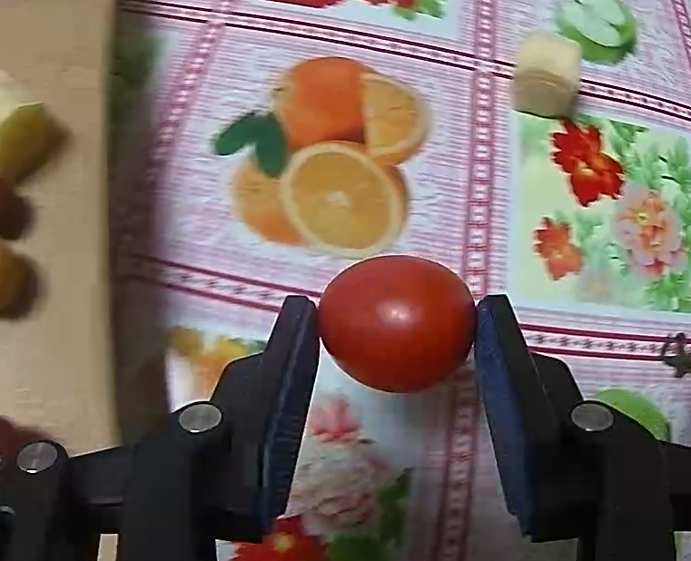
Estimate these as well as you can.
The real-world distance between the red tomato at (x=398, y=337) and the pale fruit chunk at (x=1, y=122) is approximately 16 centimeters.
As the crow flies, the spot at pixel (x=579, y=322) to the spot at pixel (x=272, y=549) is 13 centimeters.
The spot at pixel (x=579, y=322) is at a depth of 19 centimeters.
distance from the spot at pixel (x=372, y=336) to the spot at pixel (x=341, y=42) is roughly 16 centimeters
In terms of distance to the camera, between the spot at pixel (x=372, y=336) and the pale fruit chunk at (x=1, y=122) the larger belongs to the pale fruit chunk at (x=1, y=122).
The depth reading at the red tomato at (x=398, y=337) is 11 centimeters.
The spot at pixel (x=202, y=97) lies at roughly 21 centimeters from the camera.
